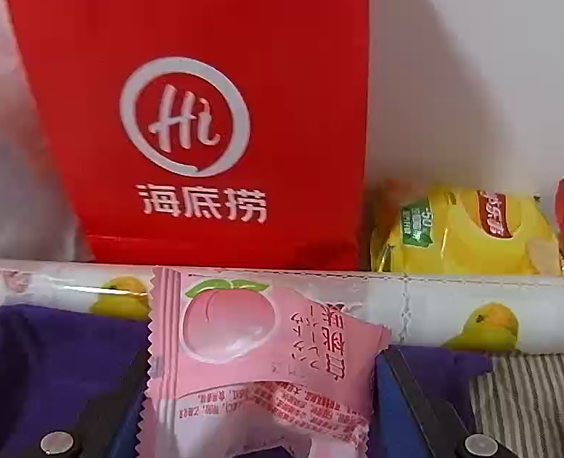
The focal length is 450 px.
What distance is there between the patterned roll at (551,311) and the surface at (92,454)? Answer in centimetres. Roughly is fine. Say it as you would aloud. If something is missing from the image, reply "unknown".

twenty-nine centimetres

Find a red paper bag and give the pixel. If something is missing from the image, reply "unknown".

(203,97)

farther from camera: the surface at (456,171) or the surface at (493,58)?

the surface at (456,171)

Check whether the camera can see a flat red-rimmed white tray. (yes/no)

no

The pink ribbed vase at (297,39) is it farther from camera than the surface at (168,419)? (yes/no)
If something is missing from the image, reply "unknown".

unknown

